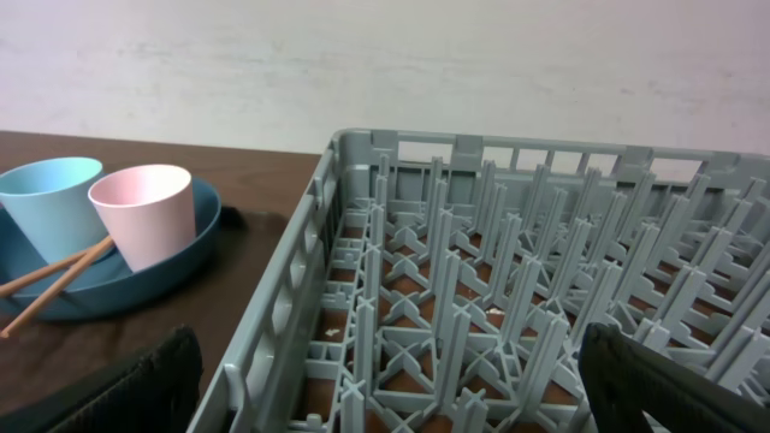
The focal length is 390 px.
For someone standing in front of the camera and facing it, is the cup to their left or right? right
Gripper's leading side when heading for the cup, camera view: right or left? left
Hit the blue plate at (111, 289) from its left side, as seen in the image: would it move toward the picture's middle? yes
